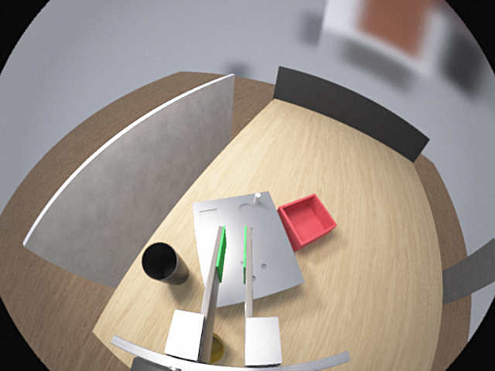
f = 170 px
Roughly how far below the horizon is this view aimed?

50°.

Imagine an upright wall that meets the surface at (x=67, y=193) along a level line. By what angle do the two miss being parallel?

0°.

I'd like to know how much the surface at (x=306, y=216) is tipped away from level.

0°.

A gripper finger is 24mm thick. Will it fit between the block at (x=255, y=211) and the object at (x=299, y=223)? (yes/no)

No.

